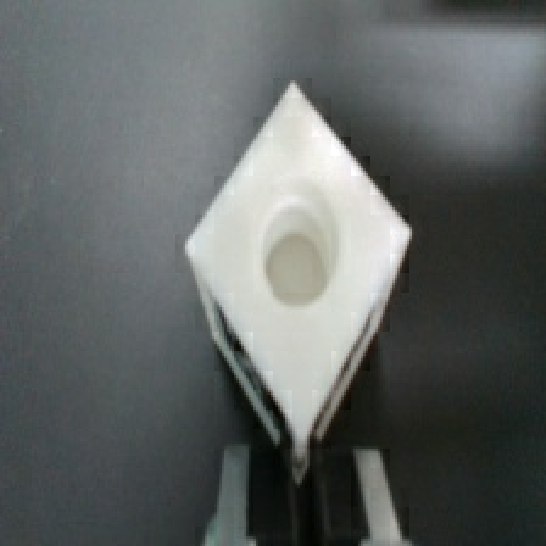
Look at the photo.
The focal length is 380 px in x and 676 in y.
Q1. What's the camera depth reading for the point at <459, 259>?
a) 101 mm
b) 196 mm
c) 382 mm
A1. a)

Q2. What's the camera depth reading for the point at <120, 522>?
a) 89 mm
b) 194 mm
A2. a)

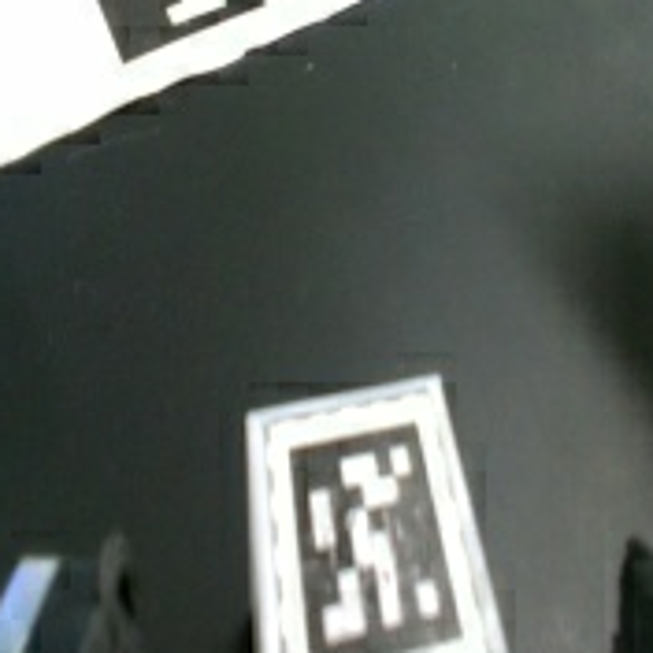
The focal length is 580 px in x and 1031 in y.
Q3. What's the camera depth reading for the point at <439, 172>?
a) 162 mm
b) 104 mm
c) 67 mm
A3. a)

Q4. What's the camera depth reading for the point at <172, 57>?
a) 176 mm
b) 306 mm
A4. a)

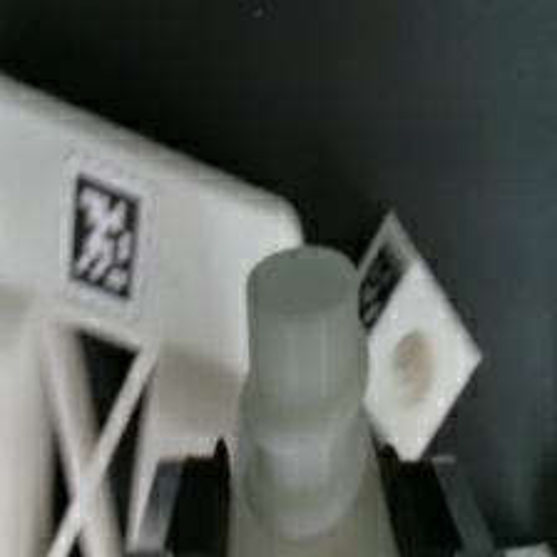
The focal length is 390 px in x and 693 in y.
Q5. What's the camera depth reading for the point at <292, 473>?
a) 73 mm
b) 129 mm
A5. a)

Q6. What's the camera depth reading for the point at <431, 254>?
a) 492 mm
b) 150 mm
c) 271 mm
d) 892 mm
A6. b)

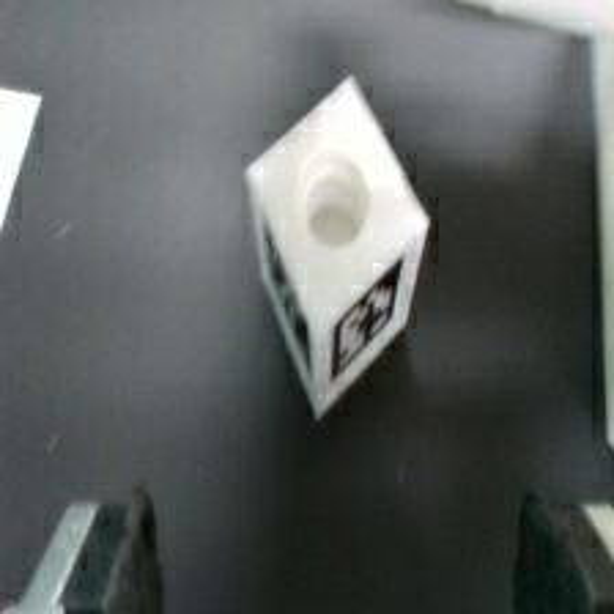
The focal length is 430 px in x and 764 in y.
Q7. What's the camera depth reading for the point at <31, 374>?
a) 66 mm
b) 124 mm
A7. b)

Q8. What's the camera depth reading for the point at <544, 261>?
a) 128 mm
b) 74 mm
c) 221 mm
A8. a)

